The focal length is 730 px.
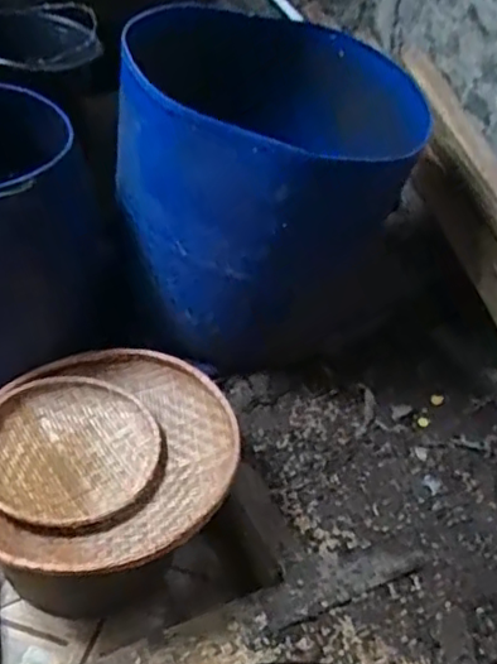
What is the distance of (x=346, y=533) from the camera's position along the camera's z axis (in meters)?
1.55

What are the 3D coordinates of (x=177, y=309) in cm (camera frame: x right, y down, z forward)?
(-16.2, -4.9, 165.0)

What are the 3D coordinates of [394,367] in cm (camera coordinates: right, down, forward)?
(37.7, 9.4, 188.2)

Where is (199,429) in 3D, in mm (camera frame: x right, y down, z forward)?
(-103, 207, 1522)

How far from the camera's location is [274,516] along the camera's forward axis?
1562 millimetres

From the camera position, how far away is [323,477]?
64.73 inches

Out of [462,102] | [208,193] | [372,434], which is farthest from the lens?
[462,102]

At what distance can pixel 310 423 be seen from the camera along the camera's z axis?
1763mm

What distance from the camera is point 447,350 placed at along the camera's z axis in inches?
74.65

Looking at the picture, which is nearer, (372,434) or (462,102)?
(372,434)

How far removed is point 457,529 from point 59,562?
2.822 ft

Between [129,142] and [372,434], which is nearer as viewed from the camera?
[129,142]

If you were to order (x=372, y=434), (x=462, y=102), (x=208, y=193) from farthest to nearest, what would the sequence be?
(x=462, y=102), (x=372, y=434), (x=208, y=193)

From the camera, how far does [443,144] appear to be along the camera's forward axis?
195.3 cm

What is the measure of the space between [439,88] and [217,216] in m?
0.88

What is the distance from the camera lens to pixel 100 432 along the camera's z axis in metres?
1.57

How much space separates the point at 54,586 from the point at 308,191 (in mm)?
976

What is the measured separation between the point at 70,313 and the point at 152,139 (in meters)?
0.42

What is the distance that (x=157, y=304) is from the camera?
5.478ft

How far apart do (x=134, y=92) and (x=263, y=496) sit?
0.88 m

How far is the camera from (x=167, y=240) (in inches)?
61.22

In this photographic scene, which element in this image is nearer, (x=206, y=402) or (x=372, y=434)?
(x=206, y=402)

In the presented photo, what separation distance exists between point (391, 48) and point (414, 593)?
1.47 meters
